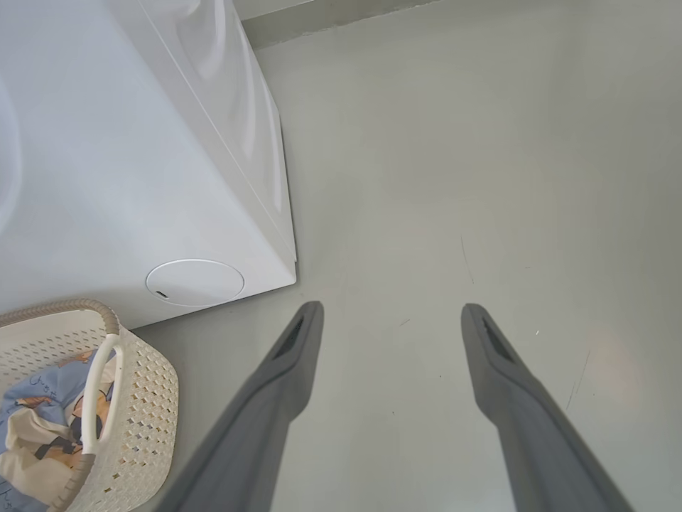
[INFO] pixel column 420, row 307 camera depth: 0.430 m
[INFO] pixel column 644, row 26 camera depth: 0.607 m
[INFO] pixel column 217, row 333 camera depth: 0.484 m
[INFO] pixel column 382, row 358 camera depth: 0.410 m
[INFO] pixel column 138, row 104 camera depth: 0.249 m
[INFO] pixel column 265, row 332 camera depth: 0.467 m
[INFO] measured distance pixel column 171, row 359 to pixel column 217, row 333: 0.066 m
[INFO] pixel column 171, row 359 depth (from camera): 0.482 m
